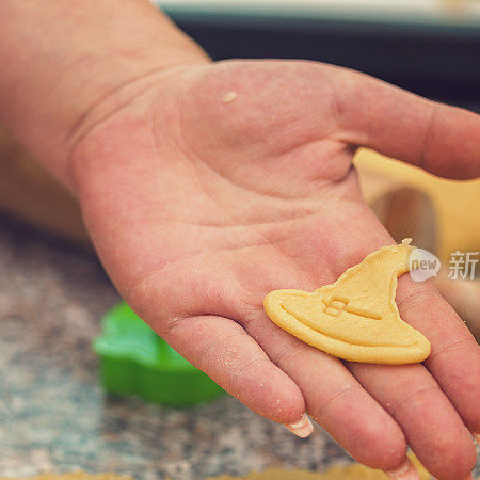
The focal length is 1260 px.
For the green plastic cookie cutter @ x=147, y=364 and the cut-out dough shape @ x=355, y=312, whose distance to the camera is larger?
The green plastic cookie cutter.
